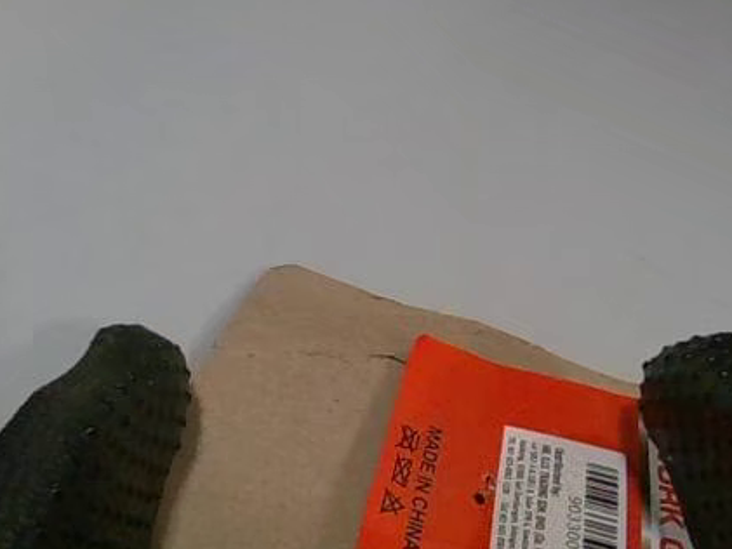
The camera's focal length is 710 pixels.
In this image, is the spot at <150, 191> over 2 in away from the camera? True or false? true
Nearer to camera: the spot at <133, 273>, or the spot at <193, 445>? the spot at <193, 445>
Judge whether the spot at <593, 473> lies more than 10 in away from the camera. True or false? false
